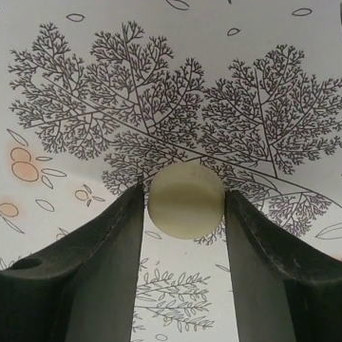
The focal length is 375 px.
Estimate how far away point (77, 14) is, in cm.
11.9
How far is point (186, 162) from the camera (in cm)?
14.4
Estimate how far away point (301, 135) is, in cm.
13.5
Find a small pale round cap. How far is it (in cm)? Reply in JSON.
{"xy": [186, 200], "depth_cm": 13.7}
